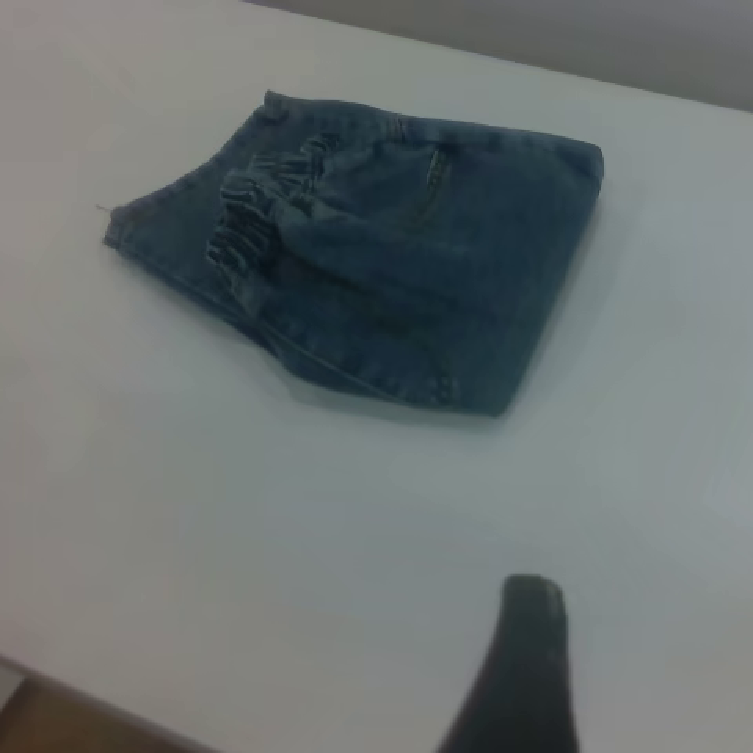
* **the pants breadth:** 11.8 inches
